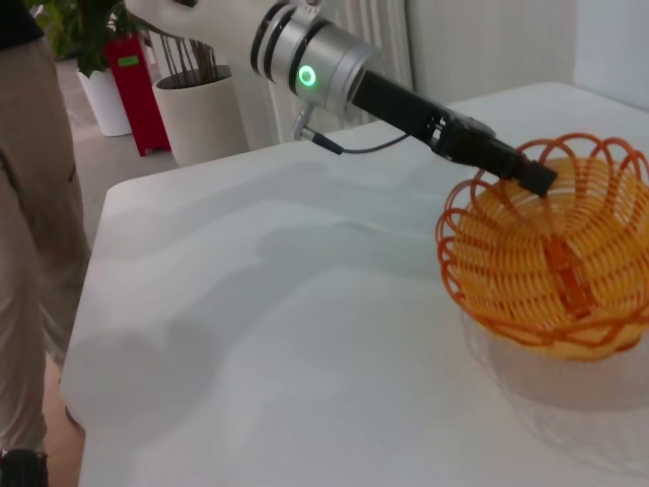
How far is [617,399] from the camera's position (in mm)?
322

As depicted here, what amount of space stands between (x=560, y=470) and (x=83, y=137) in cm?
303.4

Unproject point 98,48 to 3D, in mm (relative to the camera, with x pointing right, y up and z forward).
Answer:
(-879, 744, 2346)

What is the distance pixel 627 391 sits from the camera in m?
0.326

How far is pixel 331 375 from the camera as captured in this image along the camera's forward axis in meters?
0.375

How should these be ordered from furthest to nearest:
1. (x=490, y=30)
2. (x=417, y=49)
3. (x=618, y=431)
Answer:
(x=417, y=49) > (x=490, y=30) > (x=618, y=431)

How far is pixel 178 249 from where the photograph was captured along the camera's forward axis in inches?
22.31

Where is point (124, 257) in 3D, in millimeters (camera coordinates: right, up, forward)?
(-192, -11, 572)

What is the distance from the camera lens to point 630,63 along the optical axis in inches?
26.75

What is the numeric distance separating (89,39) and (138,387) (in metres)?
2.247

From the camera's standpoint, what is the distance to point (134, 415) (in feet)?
1.232

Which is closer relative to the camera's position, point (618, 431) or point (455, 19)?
point (618, 431)

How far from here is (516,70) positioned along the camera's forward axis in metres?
1.012

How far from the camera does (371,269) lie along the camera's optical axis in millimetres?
475

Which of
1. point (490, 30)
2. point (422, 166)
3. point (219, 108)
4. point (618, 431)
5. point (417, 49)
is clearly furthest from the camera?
point (219, 108)

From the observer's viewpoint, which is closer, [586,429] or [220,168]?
[586,429]

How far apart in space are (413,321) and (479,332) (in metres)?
0.044

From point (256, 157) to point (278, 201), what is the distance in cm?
14.9

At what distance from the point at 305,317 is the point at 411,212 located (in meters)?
0.166

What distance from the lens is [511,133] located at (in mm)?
677

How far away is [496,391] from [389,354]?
7.0 centimetres

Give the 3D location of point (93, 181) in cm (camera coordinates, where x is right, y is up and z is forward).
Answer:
(-91.3, 24.5, 238.0)
